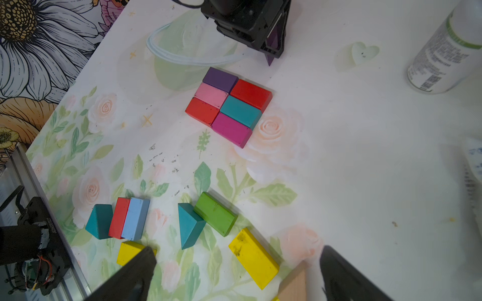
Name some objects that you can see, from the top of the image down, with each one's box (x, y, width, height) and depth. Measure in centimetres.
- red block: [230, 79, 43, 34]; 25.3 cm
- pink block: [194, 83, 34, 26]; 27.9 cm
- light blue block: [220, 96, 42, 35]; 25.3 cm
- red block: [185, 97, 35, 30]; 27.6 cm
- pink block: [212, 112, 40, 36]; 25.3 cm
- green block: [194, 192, 43, 45]; 22.9 cm
- red block: [108, 197, 22, 42]; 28.0 cm
- light blue block: [121, 198, 29, 43]; 27.0 cm
- wooden block: [178, 203, 28, 46]; 22.4 cm
- wooden block: [85, 204, 28, 36]; 27.8 cm
- yellow block: [229, 228, 50, 62]; 19.9 cm
- yellow block: [117, 241, 40, 25]; 26.3 cm
- wooden block: [278, 261, 31, 40]; 17.4 cm

